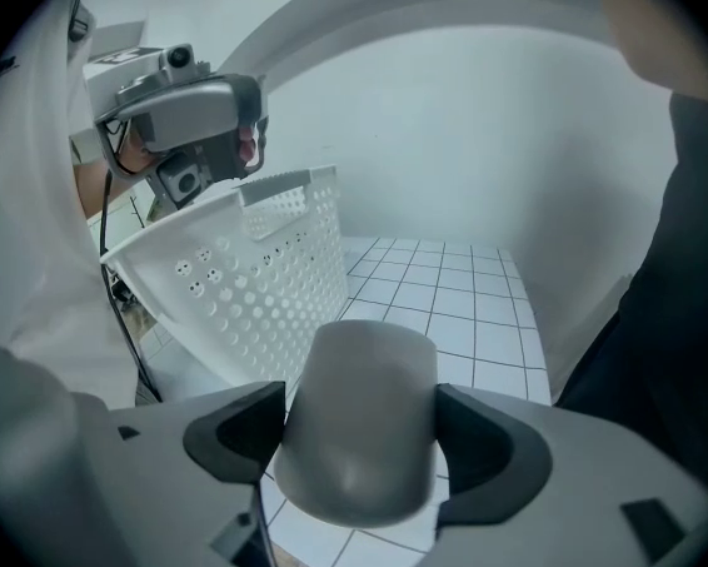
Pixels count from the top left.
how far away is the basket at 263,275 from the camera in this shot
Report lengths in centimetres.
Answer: about 15.3 centimetres
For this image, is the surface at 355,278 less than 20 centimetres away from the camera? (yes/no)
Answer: no
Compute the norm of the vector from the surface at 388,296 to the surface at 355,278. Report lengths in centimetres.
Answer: about 8.8 centimetres
